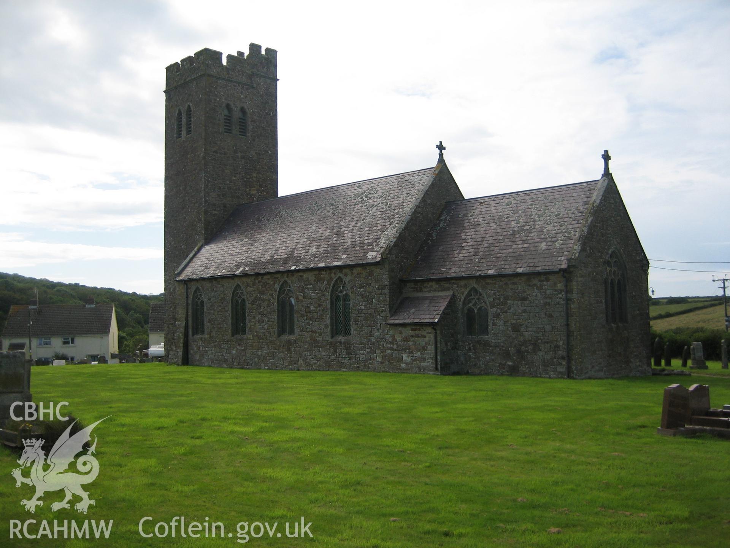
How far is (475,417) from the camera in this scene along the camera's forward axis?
1364cm

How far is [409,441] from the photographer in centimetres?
1125

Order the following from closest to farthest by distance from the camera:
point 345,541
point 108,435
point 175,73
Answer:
1. point 345,541
2. point 108,435
3. point 175,73

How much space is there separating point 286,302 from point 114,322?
163 ft

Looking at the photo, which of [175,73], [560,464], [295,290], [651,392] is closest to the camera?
[560,464]

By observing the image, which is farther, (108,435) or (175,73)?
(175,73)

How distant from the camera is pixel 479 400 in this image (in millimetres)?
16312

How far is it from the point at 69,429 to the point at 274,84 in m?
34.6

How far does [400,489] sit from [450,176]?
76.5 ft

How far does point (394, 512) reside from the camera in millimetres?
7355

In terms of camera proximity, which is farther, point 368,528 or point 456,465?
point 456,465

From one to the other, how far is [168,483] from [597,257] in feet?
61.9

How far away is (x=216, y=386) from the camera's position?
21.4m

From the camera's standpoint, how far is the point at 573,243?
72.7 ft

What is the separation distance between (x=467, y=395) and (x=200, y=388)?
8.89 metres

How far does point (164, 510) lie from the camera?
735cm

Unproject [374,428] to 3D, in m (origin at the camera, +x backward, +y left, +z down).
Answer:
(-12.51, -0.19, 3.09)

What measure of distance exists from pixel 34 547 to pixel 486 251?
20.4 meters

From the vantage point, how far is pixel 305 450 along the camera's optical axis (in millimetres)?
10406

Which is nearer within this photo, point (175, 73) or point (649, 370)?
point (649, 370)

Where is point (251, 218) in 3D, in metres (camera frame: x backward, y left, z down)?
(-36.22, 6.62, -3.22)

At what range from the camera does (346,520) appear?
279 inches

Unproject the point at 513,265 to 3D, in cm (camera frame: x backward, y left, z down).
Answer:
(-2305, -549, -32)
